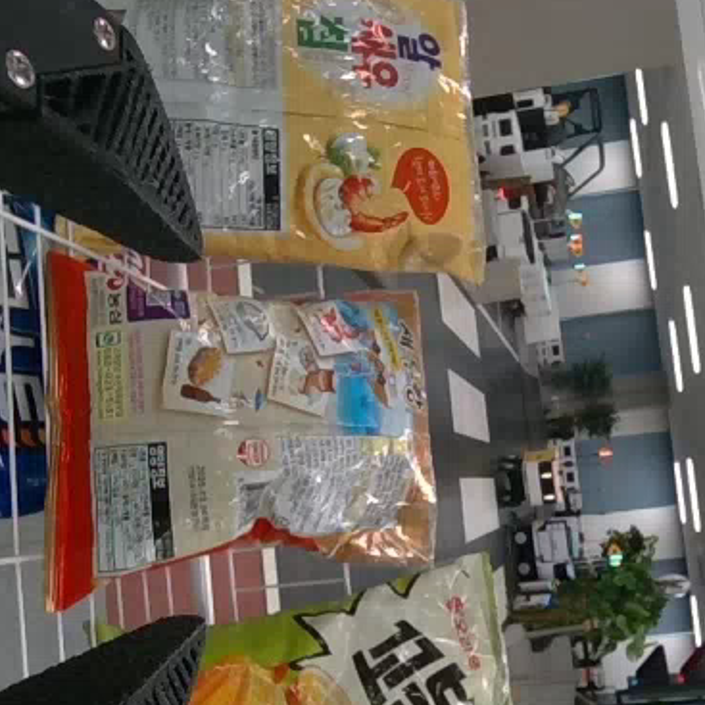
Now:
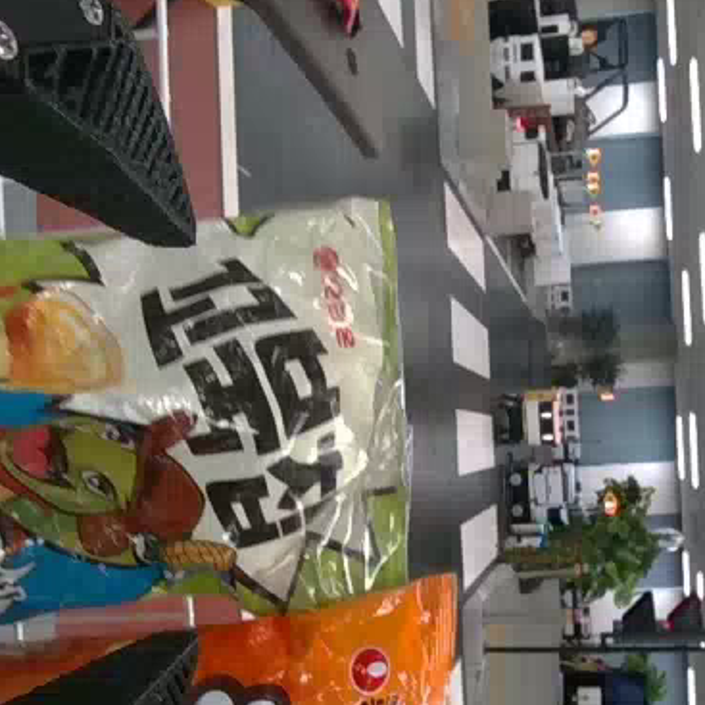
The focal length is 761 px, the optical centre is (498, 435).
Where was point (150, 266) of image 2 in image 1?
[354, 632]
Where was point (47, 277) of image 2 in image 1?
[302, 658]
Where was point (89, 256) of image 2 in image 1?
[317, 631]
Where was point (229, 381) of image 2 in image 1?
out of view
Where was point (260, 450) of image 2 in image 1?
out of view
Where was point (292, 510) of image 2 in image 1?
out of view
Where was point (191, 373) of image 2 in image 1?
out of view
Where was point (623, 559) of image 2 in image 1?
[632, 611]
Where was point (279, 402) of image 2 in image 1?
out of view
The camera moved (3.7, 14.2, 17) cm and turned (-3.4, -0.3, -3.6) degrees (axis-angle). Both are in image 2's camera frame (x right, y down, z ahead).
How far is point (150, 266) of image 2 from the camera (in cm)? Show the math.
In image 1: (354, 632)
Lens distortion: small
With the camera's turn undone = (354, 632) rotated by (3.4, 0.3, 3.6) degrees = (349, 575)
Parallax in y = 575 - 266 = 309 px
Pixels from centre = 575 - 435 = 140 px
Depth = (focal length * move down - pixels from centre * move ahead) / parallax = (761 * 14.2 - 140 * 17) / 309 = (10806.2 - 2380) / 309 = 8426.2 / 309 = 27.3 cm
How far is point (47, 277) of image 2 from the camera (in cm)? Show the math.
In image 1: (302, 658)
Lens distortion: small
With the camera's turn undone = (302, 658) rotated by (3.4, 0.3, 3.6) degrees = (297, 597)
Parallax in y = 597 - 277 = 320 px
Pixels from centre = 597 - 435 = 162 px
Depth = (focal length * move down - pixels from centre * move ahead) / parallax = (761 * 14.2 - 162 * 17) / 320 = (10806.2 - 2754) / 320 = 8052.2 / 320 = 25.2 cm
